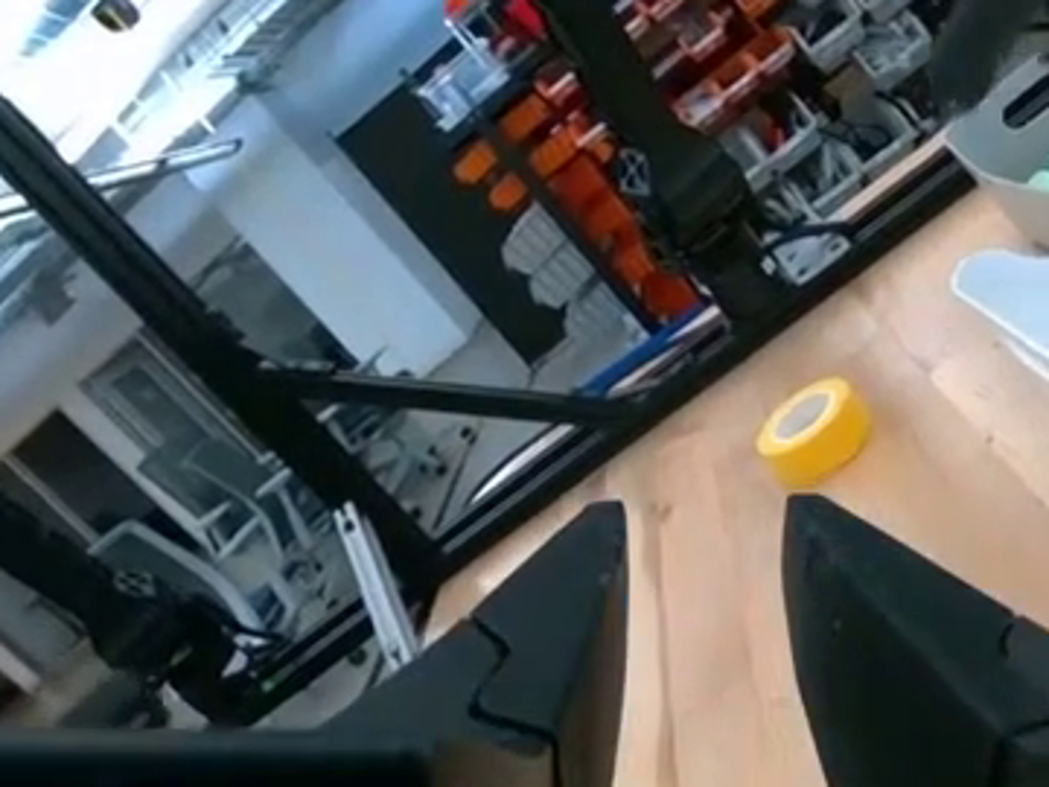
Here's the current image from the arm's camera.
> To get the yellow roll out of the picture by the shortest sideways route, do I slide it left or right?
right
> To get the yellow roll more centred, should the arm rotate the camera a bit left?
no
